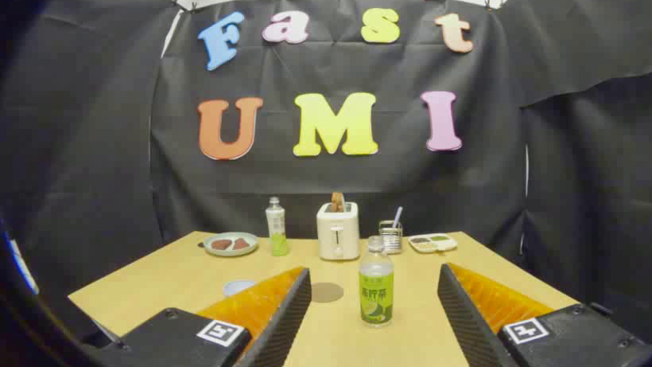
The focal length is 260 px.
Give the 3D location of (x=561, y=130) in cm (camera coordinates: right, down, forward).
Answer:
(89.5, -22.4, 65.0)

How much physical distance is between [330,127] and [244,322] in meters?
1.016

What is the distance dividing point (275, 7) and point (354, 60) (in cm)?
60.0

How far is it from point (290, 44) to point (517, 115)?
114.9cm

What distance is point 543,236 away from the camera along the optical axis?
790mm

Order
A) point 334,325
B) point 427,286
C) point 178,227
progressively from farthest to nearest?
point 178,227, point 427,286, point 334,325

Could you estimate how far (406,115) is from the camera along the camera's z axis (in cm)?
101.1

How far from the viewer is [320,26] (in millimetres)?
1027

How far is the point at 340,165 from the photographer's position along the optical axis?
41.15 inches

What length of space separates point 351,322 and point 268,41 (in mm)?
1293

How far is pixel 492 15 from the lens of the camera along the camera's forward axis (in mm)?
871

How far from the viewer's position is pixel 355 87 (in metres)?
1.038

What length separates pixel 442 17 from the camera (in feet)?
3.108

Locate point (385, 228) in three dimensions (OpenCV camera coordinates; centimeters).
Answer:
(19.5, 17.8, 84.0)

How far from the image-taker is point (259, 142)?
1062 mm

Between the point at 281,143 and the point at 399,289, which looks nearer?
the point at 399,289

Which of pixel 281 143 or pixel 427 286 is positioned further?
pixel 281 143

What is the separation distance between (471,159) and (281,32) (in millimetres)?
1146

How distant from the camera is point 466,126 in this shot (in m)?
0.971

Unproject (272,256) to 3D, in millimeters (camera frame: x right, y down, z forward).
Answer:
(-188, 281, 821)

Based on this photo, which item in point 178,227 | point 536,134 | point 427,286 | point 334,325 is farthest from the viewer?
point 178,227

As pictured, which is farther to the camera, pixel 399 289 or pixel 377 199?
pixel 377 199

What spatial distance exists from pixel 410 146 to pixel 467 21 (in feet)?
2.873
